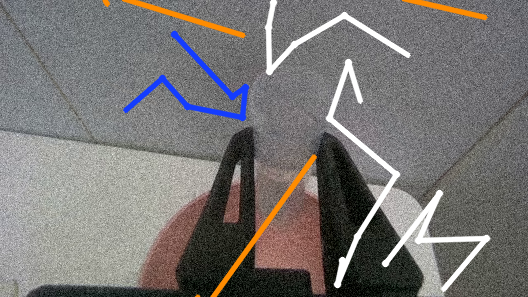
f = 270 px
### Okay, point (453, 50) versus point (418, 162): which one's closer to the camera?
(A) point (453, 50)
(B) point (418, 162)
(A) point (453, 50)

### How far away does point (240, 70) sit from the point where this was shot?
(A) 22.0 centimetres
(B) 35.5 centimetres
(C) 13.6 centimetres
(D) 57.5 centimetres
(A) 22.0 centimetres

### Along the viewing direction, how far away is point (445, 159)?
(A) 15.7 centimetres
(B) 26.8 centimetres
(B) 26.8 centimetres

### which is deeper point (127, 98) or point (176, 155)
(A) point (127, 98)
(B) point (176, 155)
(B) point (176, 155)

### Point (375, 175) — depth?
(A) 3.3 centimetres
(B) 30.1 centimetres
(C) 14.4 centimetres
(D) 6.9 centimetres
(B) 30.1 centimetres

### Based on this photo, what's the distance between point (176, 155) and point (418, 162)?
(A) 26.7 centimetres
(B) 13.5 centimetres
(A) 26.7 centimetres

